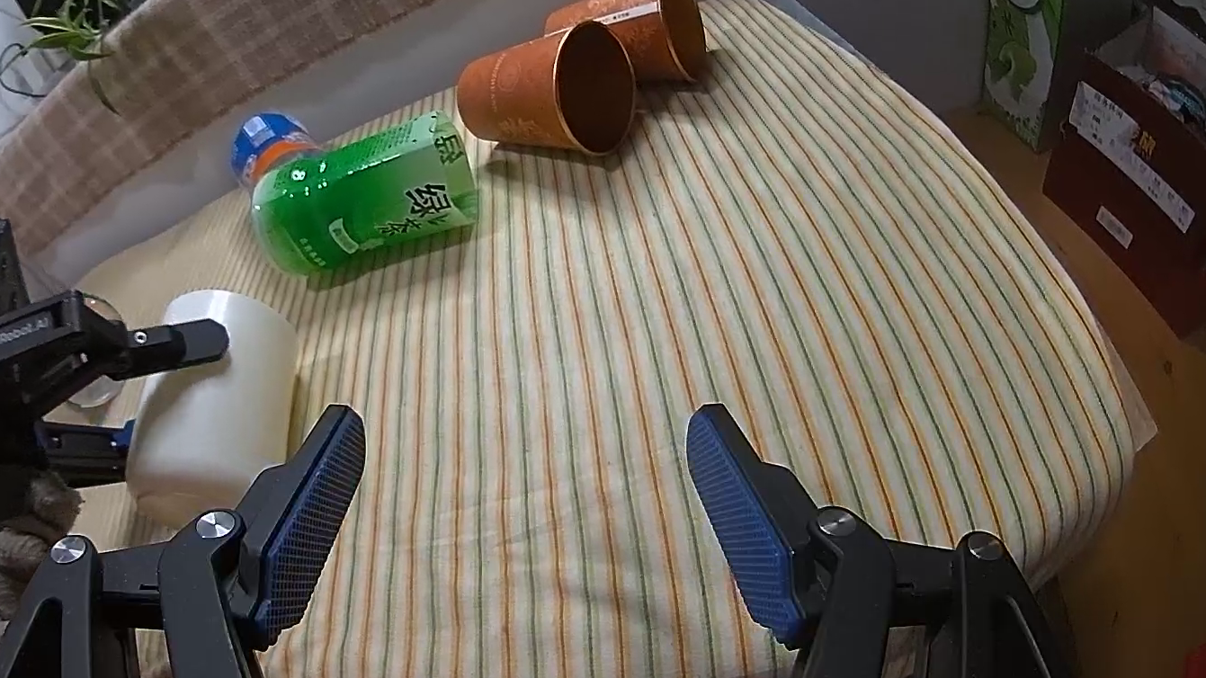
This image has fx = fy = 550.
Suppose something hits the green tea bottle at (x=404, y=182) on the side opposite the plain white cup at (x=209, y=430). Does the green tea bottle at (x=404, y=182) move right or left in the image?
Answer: left
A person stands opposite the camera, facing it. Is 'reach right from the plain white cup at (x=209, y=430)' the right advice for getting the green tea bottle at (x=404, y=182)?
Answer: no
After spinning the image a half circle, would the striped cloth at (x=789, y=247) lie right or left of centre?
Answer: left
